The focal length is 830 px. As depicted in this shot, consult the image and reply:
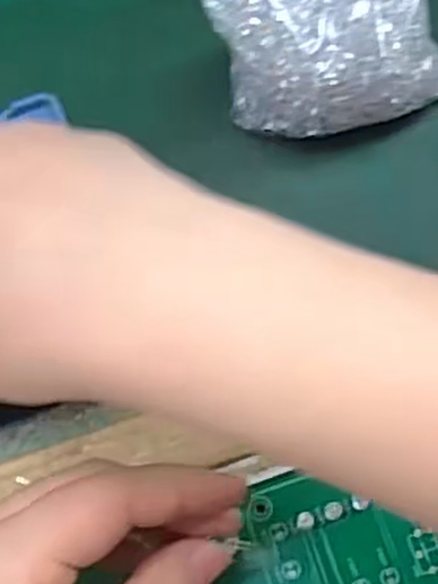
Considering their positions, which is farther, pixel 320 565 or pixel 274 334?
pixel 320 565

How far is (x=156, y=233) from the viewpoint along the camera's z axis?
17.7cm

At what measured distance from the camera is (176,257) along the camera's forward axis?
0.174 meters

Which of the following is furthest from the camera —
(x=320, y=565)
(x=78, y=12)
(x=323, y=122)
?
(x=78, y=12)

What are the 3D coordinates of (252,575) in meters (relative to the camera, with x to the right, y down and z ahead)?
(0.011, 0.094, 0.278)

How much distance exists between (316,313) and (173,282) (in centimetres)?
3.0

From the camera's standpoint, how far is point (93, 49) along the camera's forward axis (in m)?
0.364

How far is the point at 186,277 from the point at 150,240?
0.039 feet

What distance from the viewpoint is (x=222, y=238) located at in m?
0.177

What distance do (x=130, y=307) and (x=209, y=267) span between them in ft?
0.060

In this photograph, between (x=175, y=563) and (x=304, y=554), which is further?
(x=304, y=554)

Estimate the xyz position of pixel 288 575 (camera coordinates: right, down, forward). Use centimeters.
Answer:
(2.3, 9.4, 27.7)

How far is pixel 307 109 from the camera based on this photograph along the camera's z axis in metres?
0.307

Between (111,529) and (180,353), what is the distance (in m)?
0.066

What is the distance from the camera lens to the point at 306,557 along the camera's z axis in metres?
0.279

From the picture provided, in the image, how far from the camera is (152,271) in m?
0.172

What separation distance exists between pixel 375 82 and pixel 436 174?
4.7 cm

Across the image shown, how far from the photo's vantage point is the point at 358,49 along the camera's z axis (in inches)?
11.42

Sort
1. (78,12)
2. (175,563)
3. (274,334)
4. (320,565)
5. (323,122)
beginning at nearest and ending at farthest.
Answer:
(274,334)
(175,563)
(320,565)
(323,122)
(78,12)

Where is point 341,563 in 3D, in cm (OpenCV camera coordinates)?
(4.1, 9.1, 27.8)

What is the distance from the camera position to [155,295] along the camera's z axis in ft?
0.559

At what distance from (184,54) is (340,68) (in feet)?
0.294
